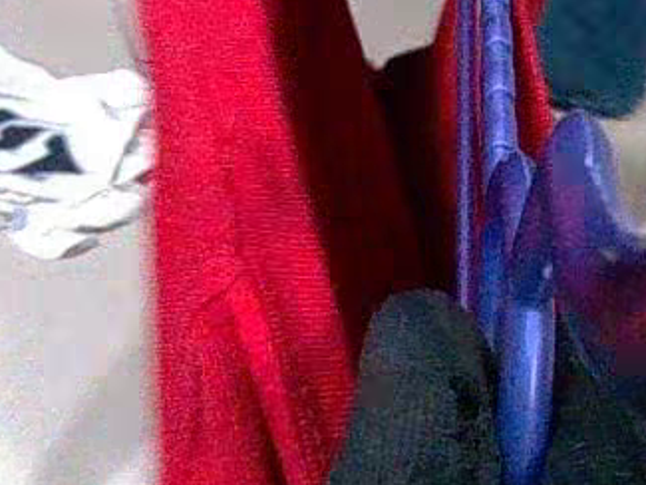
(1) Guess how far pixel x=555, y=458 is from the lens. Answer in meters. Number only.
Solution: 0.064
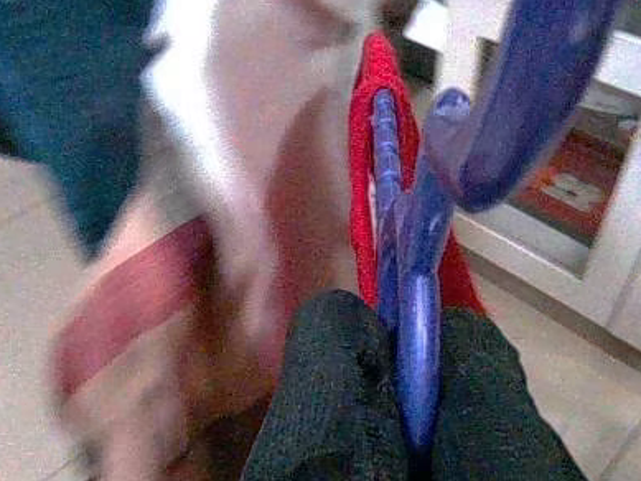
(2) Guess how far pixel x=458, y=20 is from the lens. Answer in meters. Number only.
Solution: 0.882
